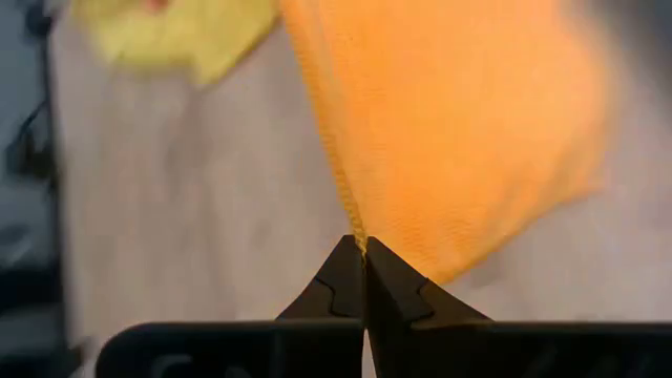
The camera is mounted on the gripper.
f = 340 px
depth of the surface at (185, 146) = 17.1 inches
the surface at (250, 37) or the surface at (351, 335) in front = The surface at (351, 335)
distance camera to the surface at (232, 308) = 14.8 inches
which nearer the surface at (27, 145) vs the surface at (544, 123) = The surface at (544, 123)
lens-to-surface at (20, 103) distance = 18.6 inches
the surface at (232, 308) → the surface at (544, 123) length = 15.2 inches
Euclidean distance the surface at (20, 103) to the surface at (351, 335) = 25.1 inches
